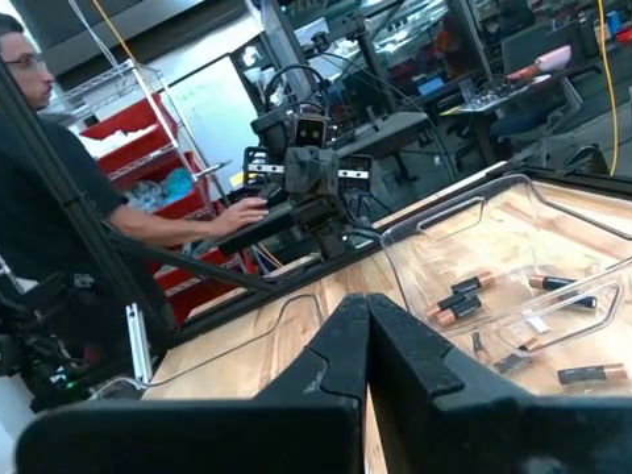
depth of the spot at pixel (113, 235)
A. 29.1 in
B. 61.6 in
A
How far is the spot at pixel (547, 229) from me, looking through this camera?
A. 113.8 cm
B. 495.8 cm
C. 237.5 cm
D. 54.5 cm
D
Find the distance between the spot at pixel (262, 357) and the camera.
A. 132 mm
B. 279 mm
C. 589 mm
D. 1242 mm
C
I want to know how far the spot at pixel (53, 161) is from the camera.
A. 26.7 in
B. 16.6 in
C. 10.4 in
A
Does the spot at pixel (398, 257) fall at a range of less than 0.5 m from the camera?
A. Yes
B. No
B
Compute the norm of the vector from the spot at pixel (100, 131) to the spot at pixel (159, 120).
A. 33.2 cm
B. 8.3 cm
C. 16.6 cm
A
